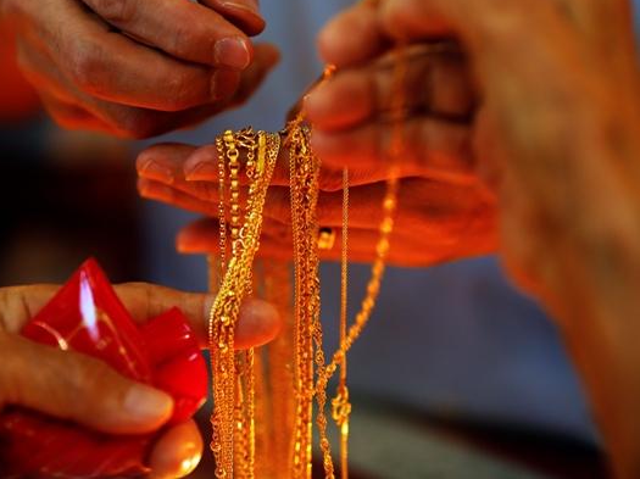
the red packaging - width (m) = 0.085
the red packaging distance from lens (m) = 0.530
